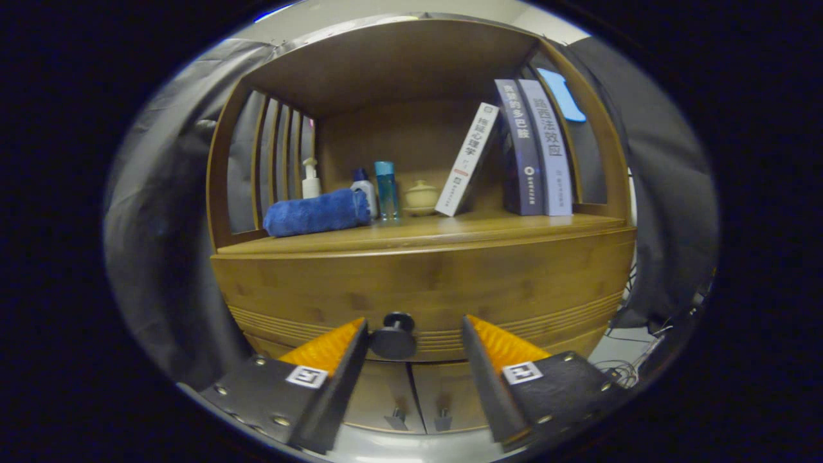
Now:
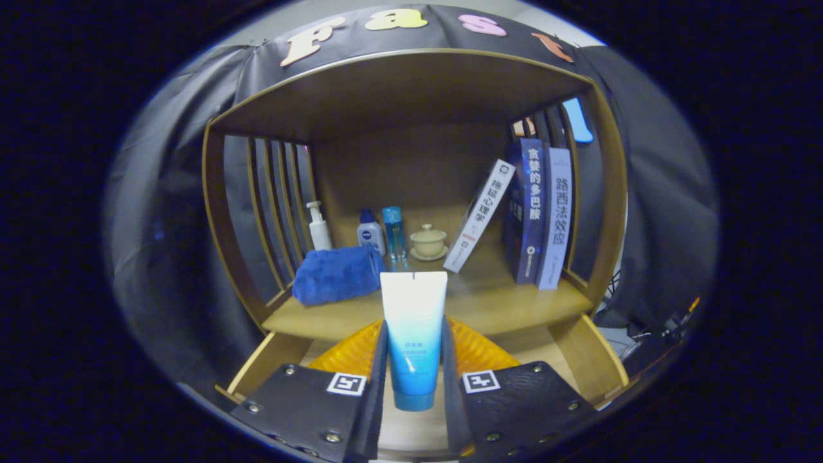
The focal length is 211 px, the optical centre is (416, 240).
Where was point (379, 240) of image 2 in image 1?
[370, 197]
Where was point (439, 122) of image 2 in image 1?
[433, 97]
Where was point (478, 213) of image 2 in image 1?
[467, 148]
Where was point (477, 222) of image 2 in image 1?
[468, 156]
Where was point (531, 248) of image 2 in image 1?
[529, 168]
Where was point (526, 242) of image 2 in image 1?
[521, 163]
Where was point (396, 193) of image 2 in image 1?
[391, 158]
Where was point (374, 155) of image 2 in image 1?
[373, 126]
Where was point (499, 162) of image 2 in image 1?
[482, 104]
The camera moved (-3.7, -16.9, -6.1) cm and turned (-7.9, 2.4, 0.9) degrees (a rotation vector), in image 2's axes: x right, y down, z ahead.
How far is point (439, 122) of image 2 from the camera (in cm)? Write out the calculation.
Same point in image 1: (433, 97)
Lens distortion: too large to triangulate
Depth: about 44.3 cm
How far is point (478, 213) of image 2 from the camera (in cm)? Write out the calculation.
Same point in image 1: (467, 148)
Lens distortion: too large to triangulate
Depth: about 35.6 cm
